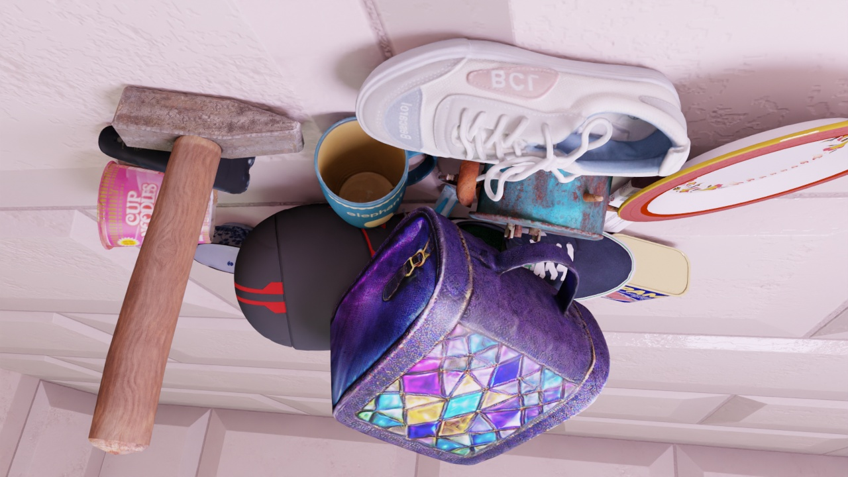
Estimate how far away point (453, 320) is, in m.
0.476
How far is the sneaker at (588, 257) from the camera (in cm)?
62.2
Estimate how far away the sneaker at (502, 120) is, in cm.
43.5
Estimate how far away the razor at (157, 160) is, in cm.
60.2
